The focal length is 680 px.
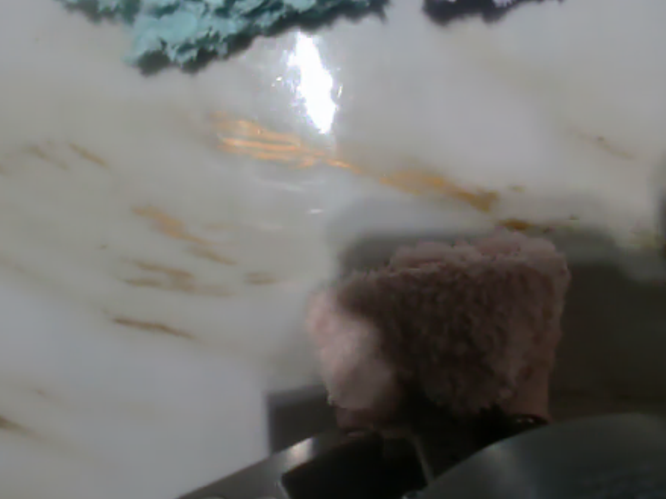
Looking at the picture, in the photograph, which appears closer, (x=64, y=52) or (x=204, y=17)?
(x=204, y=17)

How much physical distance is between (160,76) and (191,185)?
38mm

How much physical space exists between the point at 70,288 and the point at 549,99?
17.9 cm

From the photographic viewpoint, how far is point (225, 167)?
0.24 meters

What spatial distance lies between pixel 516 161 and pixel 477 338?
0.323ft

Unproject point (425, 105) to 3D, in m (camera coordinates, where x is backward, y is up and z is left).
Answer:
(-0.236, 0.049, -0.032)

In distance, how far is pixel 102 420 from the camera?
0.25 metres

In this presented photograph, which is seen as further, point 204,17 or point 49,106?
point 49,106

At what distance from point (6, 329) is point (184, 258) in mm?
68

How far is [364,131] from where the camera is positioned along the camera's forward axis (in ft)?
0.78

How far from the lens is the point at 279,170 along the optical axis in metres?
0.24

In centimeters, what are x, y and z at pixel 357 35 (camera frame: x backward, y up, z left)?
(-23.3, 7.2, -0.8)

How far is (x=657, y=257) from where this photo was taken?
0.24 meters

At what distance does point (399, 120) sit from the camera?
9.30 inches

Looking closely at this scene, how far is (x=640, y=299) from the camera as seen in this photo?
24.4 centimetres

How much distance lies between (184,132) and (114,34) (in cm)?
3.9

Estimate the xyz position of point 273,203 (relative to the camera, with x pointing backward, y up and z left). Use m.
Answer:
(-0.239, 0.016, 0.021)

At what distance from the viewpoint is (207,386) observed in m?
0.25

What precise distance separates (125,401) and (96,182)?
78mm

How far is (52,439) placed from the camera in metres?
0.25

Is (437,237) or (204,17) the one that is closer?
(204,17)
